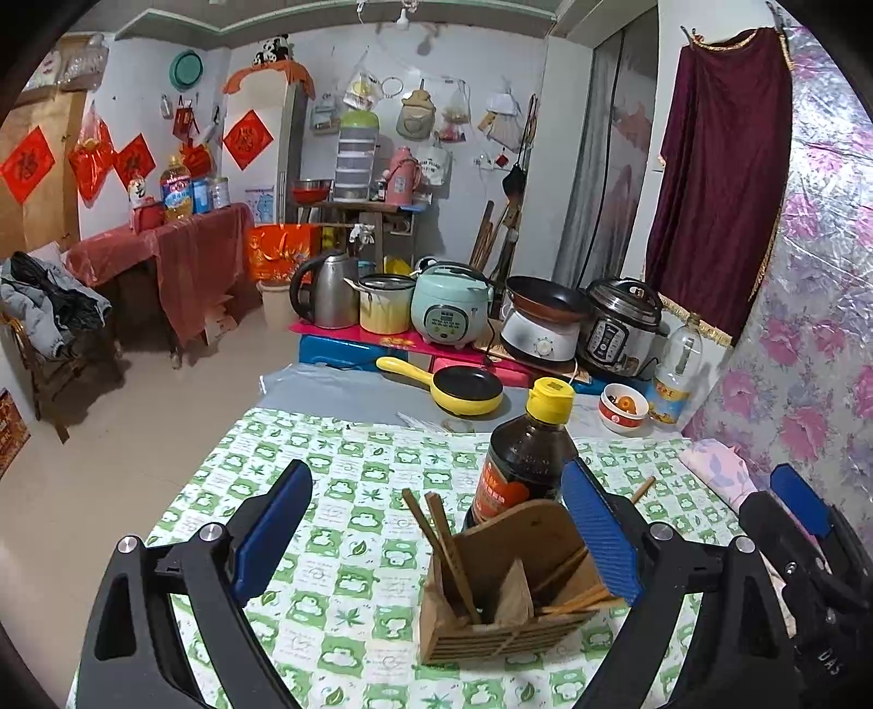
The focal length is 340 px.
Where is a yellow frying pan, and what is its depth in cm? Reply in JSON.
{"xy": [462, 390], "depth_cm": 67.7}
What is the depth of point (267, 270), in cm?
171.4
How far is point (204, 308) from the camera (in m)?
1.426
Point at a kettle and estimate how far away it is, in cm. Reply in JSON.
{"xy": [332, 308], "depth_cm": 93.0}
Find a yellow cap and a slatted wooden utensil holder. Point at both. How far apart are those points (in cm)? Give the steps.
Yellow cap: pixel (550, 400), depth ~ 22.5 cm
Slatted wooden utensil holder: pixel (538, 533), depth ~ 22.9 cm
Offset across the image ~ 10.4 cm
Depth offset = 22.9 - 22.5 = 0.4 cm
Distance = sqrt(offset across the image**2 + depth offset**2) = sqrt(10.4**2 + 0.4**2) = 10.4 cm
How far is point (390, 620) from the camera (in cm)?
28.0
